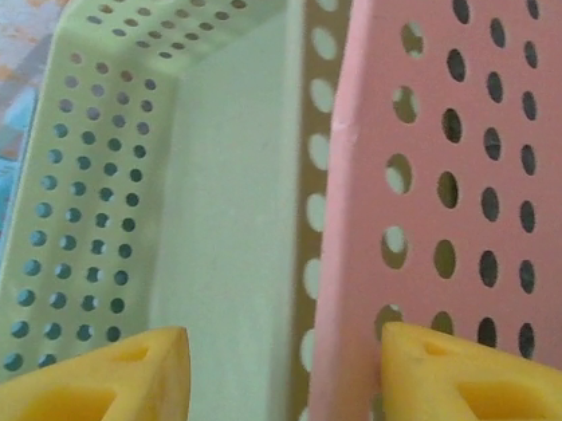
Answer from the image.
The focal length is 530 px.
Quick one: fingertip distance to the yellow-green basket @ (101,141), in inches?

9.2 inches.

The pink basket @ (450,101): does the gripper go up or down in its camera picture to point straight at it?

Up.

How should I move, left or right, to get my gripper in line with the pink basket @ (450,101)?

Right.

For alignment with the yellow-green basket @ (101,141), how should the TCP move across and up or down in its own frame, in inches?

Left by 4.0 inches, down by 2.1 inches.

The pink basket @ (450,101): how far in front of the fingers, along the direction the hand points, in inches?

1.7 inches.

